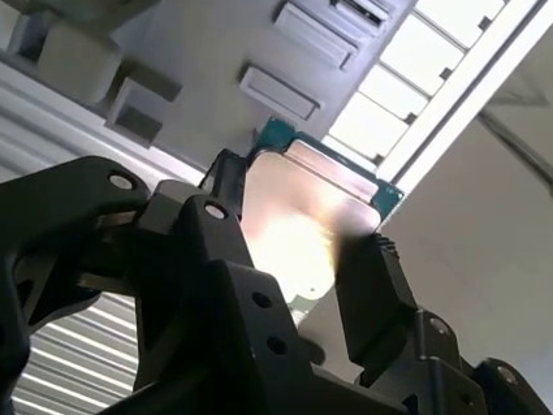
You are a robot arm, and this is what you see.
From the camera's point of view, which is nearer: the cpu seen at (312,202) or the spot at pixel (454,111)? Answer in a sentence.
The nearer to the camera, of the cpu seen at (312,202) and the spot at pixel (454,111), is the cpu seen at (312,202).

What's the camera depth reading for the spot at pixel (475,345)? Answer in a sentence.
Seen from the camera, the spot at pixel (475,345) lies at a depth of 161.8cm.

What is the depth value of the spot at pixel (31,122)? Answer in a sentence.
Relative to the camera, the spot at pixel (31,122) sits at a depth of 39.0cm.

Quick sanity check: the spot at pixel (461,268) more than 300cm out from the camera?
No.

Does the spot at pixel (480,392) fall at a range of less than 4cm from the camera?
No.

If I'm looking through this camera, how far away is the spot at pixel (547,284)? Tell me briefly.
The depth of the spot at pixel (547,284) is 149.8cm.

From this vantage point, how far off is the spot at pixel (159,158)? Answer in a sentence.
Looking through the camera, the spot at pixel (159,158) is about 40.5cm away.

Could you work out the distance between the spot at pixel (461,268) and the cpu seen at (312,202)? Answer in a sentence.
A straight line from the spot at pixel (461,268) to the cpu seen at (312,202) would be 143.7cm long.

